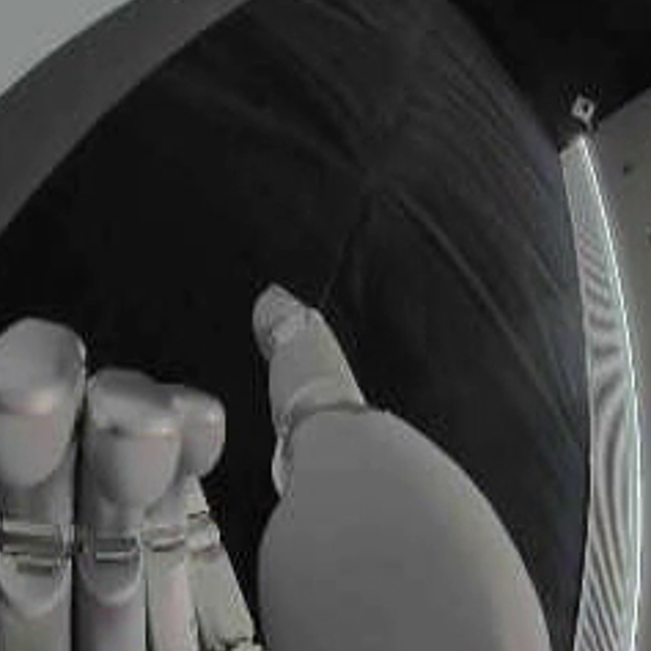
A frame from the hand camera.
viewer distance to pixel (391, 53): 136.4 cm
more distant of pixel (451, 350) / pixel (556, 424): Pixel (556, 424)
farther from camera (pixel (262, 94) vs pixel (550, 174)): Pixel (550, 174)
distance from pixel (550, 174) to pixel (449, 111): 104.0 cm
